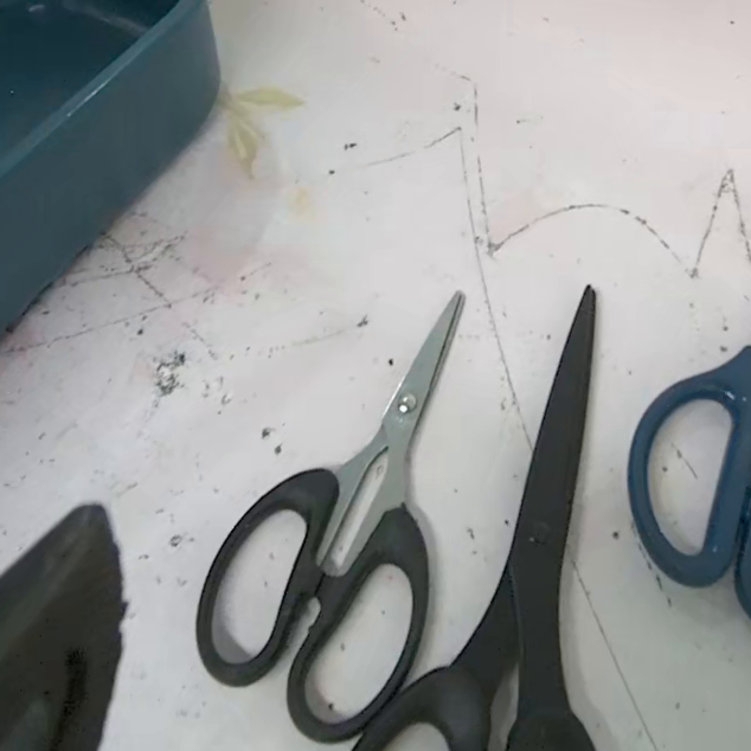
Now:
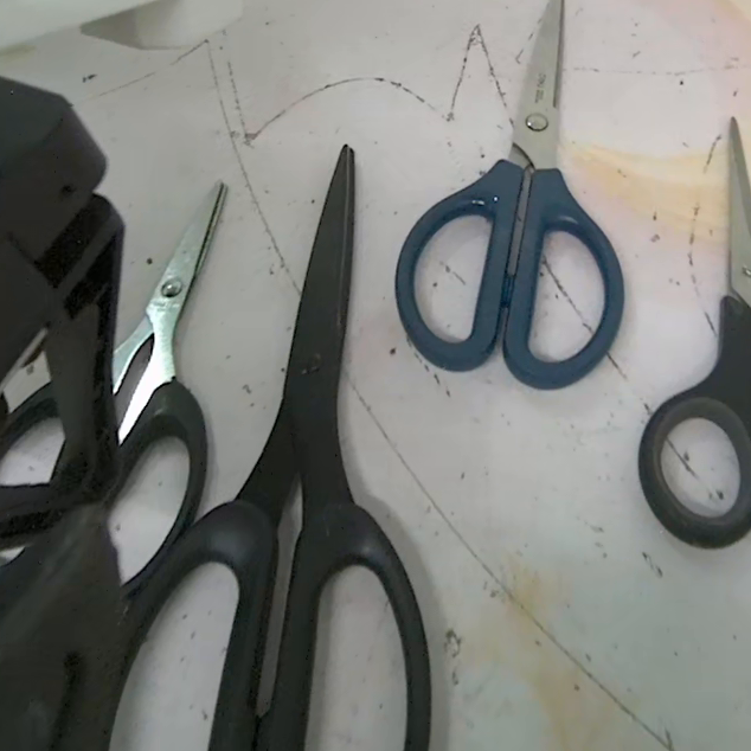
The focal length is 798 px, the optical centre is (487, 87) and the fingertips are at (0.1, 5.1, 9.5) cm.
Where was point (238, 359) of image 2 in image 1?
[465, 496]
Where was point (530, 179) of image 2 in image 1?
out of view
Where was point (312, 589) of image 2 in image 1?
out of view
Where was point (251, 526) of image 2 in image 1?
[468, 697]
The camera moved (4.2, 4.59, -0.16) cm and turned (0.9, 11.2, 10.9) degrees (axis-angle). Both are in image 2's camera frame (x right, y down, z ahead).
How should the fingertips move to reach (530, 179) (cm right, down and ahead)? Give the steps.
In image 1: out of view, so can't triangulate
Depth ≈ 26.9 cm
Right of the camera ≈ 1.4 cm
Down from the camera ≈ 2.9 cm
Offset = (right, down, depth) − fingertips = (1.4, 2.9, 26.9) − (0.1, 5.1, 9.5) = (1.3, -2.2, 17.4) cm
Between the fingers? no
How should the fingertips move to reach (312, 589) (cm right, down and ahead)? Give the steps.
In image 1: out of view, so can't triangulate
Depth ≈ 18.4 cm
Right of the camera ≈ -4.0 cm
Down from the camera ≈ 10.8 cm
Offset = (right, down, depth) − fingertips = (-4.0, 10.8, 18.4) − (0.1, 5.1, 9.5) = (-4.1, 5.7, 8.9) cm
Between the fingers? no
